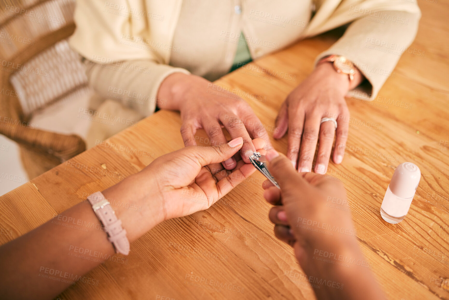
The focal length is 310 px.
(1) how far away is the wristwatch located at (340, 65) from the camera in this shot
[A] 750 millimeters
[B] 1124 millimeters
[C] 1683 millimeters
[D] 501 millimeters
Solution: D
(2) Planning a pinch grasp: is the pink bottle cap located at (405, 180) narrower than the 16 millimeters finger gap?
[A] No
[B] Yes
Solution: A
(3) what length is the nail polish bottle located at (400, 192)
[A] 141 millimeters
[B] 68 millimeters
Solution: B
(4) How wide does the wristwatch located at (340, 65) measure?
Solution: 26 millimeters
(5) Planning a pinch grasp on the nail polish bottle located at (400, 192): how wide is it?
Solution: 29 millimeters
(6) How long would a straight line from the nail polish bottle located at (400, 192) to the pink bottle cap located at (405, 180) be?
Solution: 16 millimeters
